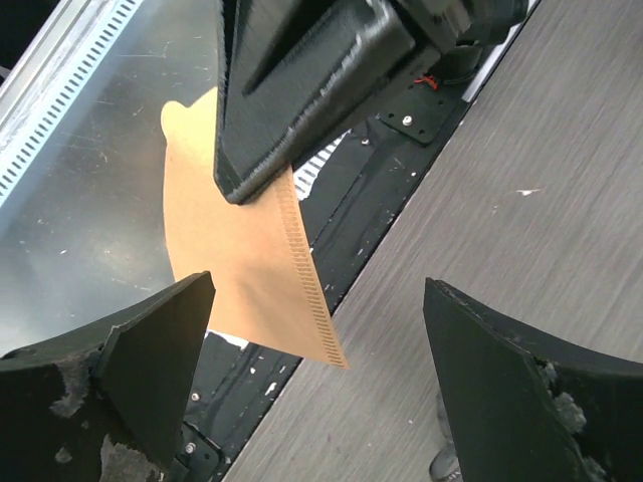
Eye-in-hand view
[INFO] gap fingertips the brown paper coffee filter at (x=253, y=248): 1.1 in
